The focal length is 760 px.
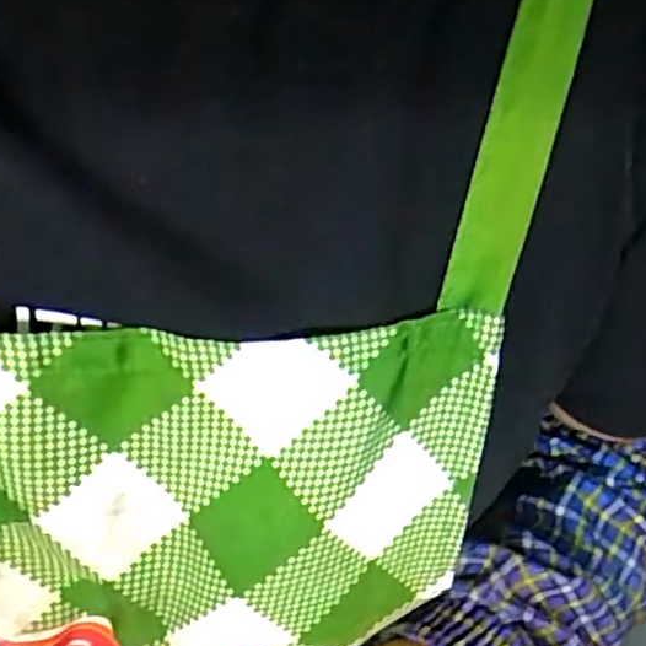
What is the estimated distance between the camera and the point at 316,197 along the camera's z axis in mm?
207

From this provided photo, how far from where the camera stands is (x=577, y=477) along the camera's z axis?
0.965ft

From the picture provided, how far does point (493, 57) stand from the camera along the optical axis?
0.633ft

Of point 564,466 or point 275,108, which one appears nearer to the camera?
point 275,108

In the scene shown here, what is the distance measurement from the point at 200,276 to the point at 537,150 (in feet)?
0.303

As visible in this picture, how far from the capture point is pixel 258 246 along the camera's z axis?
20.9cm

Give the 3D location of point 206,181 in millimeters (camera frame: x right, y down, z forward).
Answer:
(-27, -34, 205)

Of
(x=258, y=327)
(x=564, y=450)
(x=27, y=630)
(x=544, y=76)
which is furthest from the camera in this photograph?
(x=564, y=450)

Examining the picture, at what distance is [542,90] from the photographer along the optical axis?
191mm

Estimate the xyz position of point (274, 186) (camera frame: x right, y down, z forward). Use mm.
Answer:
(-11, -34, 207)

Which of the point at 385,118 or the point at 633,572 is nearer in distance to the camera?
the point at 385,118

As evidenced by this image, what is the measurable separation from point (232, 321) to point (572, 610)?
0.166m

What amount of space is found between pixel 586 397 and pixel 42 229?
193 mm

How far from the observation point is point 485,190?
7.86 inches

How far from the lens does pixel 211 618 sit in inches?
9.02

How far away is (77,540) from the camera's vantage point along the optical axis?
0.226m

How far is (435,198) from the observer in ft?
0.670

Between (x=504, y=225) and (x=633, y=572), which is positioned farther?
(x=633, y=572)

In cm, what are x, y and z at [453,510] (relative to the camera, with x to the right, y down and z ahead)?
(4.1, 5.9, 22.9)

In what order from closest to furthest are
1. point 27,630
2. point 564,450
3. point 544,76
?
1. point 544,76
2. point 27,630
3. point 564,450

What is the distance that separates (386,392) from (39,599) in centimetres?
13.2

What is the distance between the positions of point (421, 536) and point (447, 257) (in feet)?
0.289

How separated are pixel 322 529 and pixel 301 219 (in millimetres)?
87
